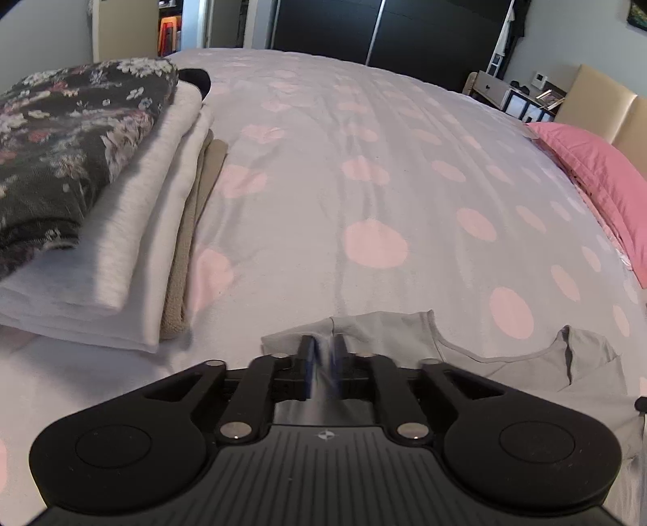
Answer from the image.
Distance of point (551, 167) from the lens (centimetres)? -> 80.2 centimeters
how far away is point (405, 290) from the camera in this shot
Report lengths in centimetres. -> 29.2 centimeters
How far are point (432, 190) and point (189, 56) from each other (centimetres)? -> 107.4 centimeters
